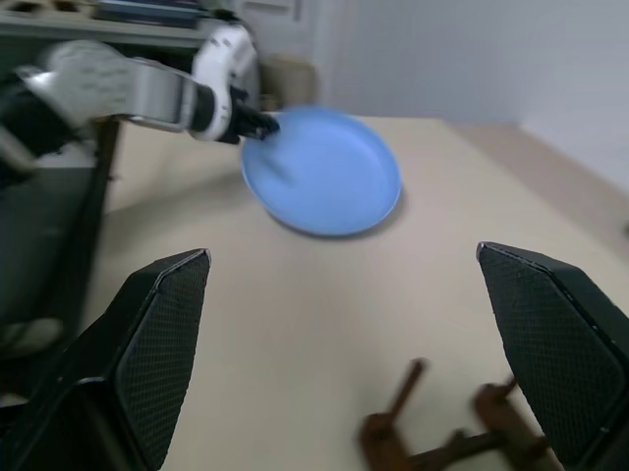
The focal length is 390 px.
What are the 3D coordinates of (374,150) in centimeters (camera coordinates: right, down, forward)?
(9.1, -12.0, 54.7)

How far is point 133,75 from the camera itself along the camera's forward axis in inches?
13.45

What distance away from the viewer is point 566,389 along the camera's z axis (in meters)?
0.068

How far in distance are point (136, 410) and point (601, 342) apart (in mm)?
74

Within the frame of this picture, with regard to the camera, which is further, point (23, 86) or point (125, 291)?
point (23, 86)

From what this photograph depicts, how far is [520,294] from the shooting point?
0.082 m

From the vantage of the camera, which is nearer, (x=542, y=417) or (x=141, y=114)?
(x=542, y=417)

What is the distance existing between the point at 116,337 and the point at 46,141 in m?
0.321

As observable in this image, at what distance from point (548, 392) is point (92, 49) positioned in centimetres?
38.1

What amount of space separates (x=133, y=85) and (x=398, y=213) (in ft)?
1.063

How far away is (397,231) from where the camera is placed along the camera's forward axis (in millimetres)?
460

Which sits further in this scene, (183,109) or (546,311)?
(183,109)

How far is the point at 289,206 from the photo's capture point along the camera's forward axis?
453 mm

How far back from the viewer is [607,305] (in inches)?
2.59

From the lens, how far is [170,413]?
0.240 feet

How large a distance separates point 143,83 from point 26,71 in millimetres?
88

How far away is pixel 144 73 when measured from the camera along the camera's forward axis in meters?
0.348

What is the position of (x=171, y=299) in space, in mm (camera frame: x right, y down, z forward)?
(-27, 12, 75)

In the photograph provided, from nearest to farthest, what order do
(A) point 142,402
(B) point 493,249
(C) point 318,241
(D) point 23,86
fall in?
(A) point 142,402 < (B) point 493,249 < (D) point 23,86 < (C) point 318,241

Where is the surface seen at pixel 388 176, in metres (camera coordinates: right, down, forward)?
(0.104, -0.079, 0.514)

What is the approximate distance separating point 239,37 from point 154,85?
0.508 ft

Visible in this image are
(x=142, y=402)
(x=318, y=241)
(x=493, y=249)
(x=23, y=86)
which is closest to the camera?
(x=142, y=402)

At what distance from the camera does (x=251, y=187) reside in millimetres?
456
